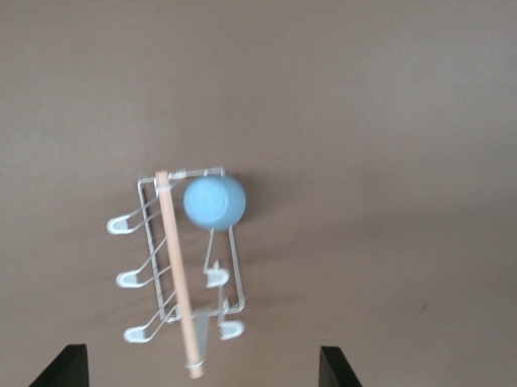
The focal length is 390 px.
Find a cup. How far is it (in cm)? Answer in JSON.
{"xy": [214, 203], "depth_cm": 45.5}
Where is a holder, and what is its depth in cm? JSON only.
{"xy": [129, 279], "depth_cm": 48.0}
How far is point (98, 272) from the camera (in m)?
0.63
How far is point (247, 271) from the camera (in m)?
0.63
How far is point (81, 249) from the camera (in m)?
0.62
